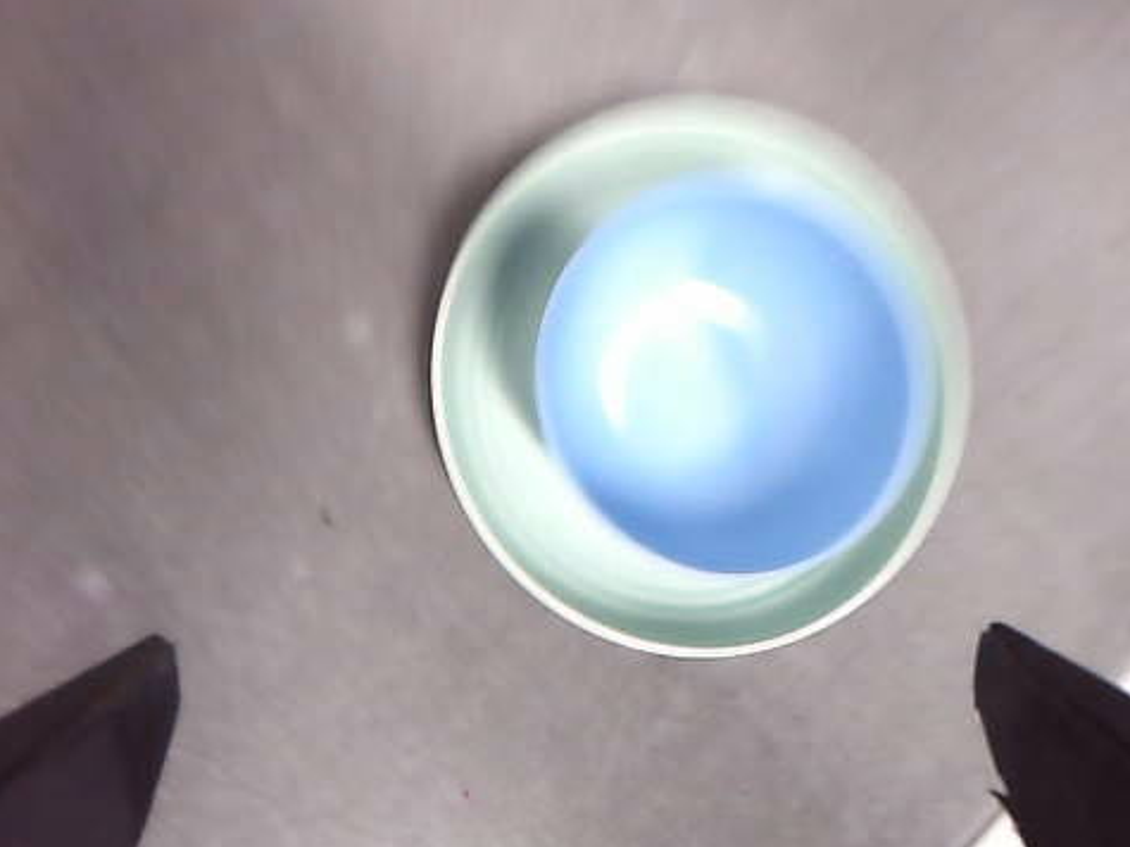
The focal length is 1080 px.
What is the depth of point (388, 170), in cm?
41.5
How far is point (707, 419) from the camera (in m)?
0.42
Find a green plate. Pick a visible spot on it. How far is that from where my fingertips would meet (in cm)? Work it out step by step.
Where the fingertips would meet: at (590, 660), depth ≈ 12.3 cm
Green plate: at (581, 567), depth ≈ 40.0 cm
Ahead = object depth - fingertip depth = 40.0 - 12.3 = 27.7 cm
Right of the fingertips ≈ -0.1 cm
Down from the fingertips ≈ 3.2 cm
Distance = sqrt(ahead^2 + right^2 + down^2) = sqrt(27.7^2 + (-0.1)^2 + 3.2^2) = 27.9 cm
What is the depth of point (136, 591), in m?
0.38
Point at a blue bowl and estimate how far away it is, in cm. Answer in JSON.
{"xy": [741, 386], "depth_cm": 41.8}
